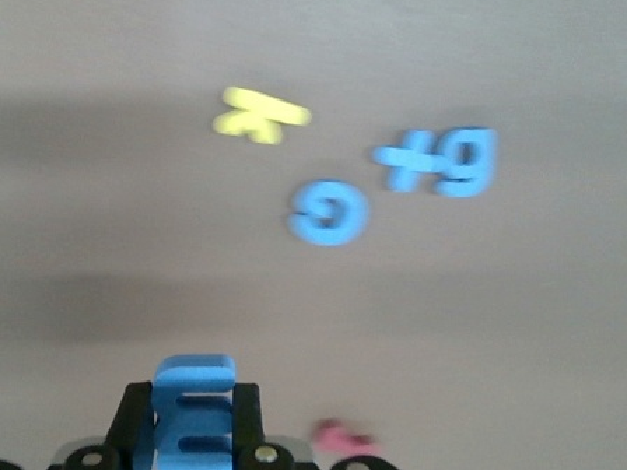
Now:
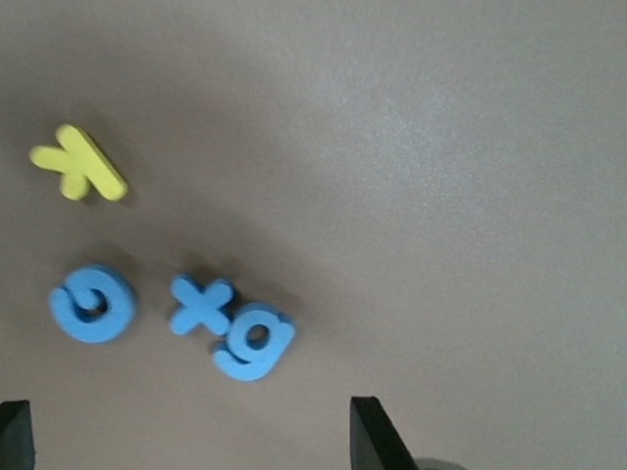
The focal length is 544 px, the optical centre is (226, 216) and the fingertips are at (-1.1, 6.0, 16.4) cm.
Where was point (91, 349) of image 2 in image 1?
[343, 246]
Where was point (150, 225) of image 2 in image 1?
[336, 128]
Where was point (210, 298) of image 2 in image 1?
[415, 148]
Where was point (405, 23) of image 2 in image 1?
out of view
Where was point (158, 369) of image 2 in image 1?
[405, 230]
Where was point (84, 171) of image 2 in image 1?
[267, 113]
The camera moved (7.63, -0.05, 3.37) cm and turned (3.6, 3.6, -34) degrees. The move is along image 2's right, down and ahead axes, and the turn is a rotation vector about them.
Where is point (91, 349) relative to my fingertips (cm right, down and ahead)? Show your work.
Match in image 1: (343, 246)
Lens distortion: small
Without the rotation = (343, 246) rotated by (-3.6, -3.6, 34) degrees = (264, 329)
Shift in x = 264 − 91 = 173 px
Pixels from centre = 264 − 226 = 38 px
Depth = (focal length × move right − pixels from centre × move ahead) / shift = (544 × 7.63 − 38 × 3.37) / 173 = (4150.72 − 128.06) / 173 = 4022.66 / 173 = 23.3 cm
Right of the camera = (x − centre x) × depth / focal length = (91 − 226) × 23.3 / 544 = -5.8 cm
Down from the camera = (y − centre y) × depth / focal length = (349 − 216) × 23.3 / 544 = 5.7 cm
Offset = (right, down, depth) − fingertips = (-5.8, 5.7, 23.3) − (-1.1, 6.0, 16.4) = (-4.7, -0.3, 6.9) cm
Between the fingers? no
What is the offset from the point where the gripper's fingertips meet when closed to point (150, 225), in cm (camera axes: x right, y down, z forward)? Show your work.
Match in image 1: (336, 128)
Lens distortion: small
Without the rotation = (336, 128) rotated by (-3.6, -3.6, 34) degrees = (322, 227)
Shift in x = 322 − 150 = 172 px
Pixels from centre = 322 − 226 = 96 px
Depth = (focal length × move right − pixels from centre × move ahead) / shift = (544 × 7.63 − 96 × 3.37) / 172 = (4150.72 − 323.52) / 172 = 3827.2 / 172 = 22.3 cm
Right of the camera = (x − centre x) × depth / focal length = (150 − 226) × 22.3 / 544 = -3.1 cm
Down from the camera = (y − centre y) × depth / focal length = (225 − 216) × 22.3 / 544 = 0.4 cm
Offset = (right, down, depth) − fingertips = (-3.1, 0.4, 22.3) − (-1.1, 6.0, 16.4) = (-2.0, -5.6, 5.9) cm
Between the fingers? no
